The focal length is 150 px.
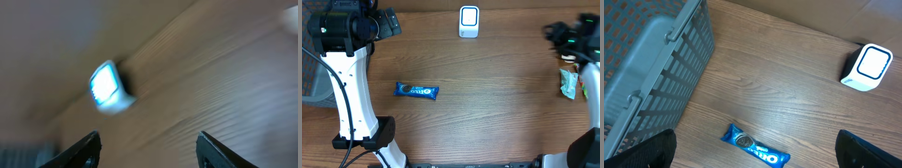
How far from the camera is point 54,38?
0.391 m

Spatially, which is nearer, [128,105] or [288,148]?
[288,148]

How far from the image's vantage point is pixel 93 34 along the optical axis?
404 mm

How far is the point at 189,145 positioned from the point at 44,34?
1.414 ft

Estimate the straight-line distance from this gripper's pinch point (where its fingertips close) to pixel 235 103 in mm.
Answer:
238

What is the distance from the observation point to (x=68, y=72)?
1.749ft

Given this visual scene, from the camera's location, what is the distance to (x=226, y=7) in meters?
0.316

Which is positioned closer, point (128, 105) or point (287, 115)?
point (287, 115)

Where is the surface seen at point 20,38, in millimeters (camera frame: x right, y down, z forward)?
(-319, -111, 375)

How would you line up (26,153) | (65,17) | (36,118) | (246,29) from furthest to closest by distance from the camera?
(36,118), (26,153), (65,17), (246,29)

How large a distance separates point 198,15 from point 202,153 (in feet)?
1.150

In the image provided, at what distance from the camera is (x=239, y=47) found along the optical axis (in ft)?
0.933

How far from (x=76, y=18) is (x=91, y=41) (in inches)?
3.12

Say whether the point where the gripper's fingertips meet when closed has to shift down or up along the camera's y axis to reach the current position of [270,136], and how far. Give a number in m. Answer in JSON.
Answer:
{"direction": "down", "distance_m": 0.048}

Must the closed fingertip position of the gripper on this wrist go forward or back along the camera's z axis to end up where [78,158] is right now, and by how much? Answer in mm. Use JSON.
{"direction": "back", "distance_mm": 28}

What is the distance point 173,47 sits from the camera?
1.273 ft

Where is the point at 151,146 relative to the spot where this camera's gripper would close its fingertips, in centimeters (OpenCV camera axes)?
(1.1, 12.2, 28.0)

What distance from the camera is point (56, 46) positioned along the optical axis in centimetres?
41.5

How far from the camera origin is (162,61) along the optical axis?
0.403m

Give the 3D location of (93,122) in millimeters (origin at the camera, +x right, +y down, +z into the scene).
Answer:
(-203, 147, 567)

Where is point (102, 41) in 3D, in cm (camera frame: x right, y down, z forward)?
(-13.0, -11.9, 43.3)

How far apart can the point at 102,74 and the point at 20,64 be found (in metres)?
0.261

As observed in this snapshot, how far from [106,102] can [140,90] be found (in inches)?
4.17

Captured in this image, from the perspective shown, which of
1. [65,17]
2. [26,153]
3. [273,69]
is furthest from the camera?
[26,153]

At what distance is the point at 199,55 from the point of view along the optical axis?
33.6 centimetres

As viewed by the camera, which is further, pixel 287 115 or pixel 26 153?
pixel 26 153

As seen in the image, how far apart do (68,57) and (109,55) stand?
124mm
